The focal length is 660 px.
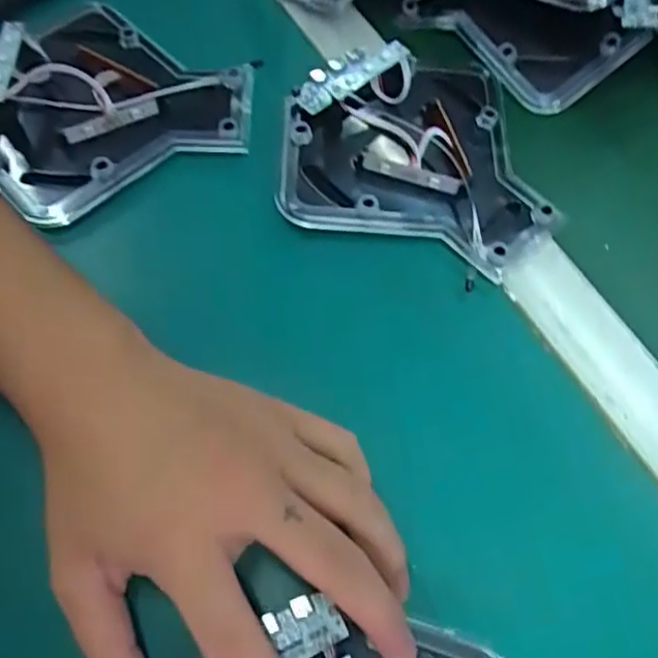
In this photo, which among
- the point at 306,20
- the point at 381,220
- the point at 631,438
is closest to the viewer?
the point at 631,438

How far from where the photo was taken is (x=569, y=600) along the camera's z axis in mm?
295

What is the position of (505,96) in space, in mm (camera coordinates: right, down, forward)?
(102, -134, 383)

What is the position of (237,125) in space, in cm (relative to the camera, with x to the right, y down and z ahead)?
(-4.9, -10.9, 35.6)

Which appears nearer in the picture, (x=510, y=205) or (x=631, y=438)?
(x=631, y=438)

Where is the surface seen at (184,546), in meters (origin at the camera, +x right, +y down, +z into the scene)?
(-0.049, 0.074, 0.224)

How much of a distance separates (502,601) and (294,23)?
0.367 meters

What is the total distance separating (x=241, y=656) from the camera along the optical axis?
0.208 meters

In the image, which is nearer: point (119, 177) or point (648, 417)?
point (648, 417)

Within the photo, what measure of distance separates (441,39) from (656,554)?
1.046 feet

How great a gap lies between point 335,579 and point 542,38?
389mm

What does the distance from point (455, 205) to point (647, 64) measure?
0.493 ft

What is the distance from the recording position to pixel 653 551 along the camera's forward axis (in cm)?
28.7

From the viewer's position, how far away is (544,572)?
0.992 feet

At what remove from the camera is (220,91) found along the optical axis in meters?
0.354

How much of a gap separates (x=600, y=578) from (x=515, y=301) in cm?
13.1

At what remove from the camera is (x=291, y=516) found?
0.228m

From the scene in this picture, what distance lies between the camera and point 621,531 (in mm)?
295

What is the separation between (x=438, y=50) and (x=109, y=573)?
35.6 centimetres

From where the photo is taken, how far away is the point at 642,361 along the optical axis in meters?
0.314

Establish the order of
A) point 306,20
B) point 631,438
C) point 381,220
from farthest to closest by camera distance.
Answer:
point 306,20, point 381,220, point 631,438

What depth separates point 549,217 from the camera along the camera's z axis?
332 millimetres
